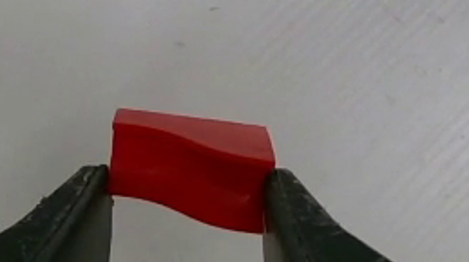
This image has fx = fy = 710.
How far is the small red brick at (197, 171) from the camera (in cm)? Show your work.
Real size ≈ 3.1 cm
Edges: (111, 160), (267, 181)
Size in pixels = √((267 - 111)² + (181 - 160)²) = 157 px
Depth = focal length · real size / size in pixels = 710 · 3.1 / 157 = 14.0 cm
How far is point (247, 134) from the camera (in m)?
0.143
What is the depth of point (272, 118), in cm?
23.1
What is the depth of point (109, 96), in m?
0.227
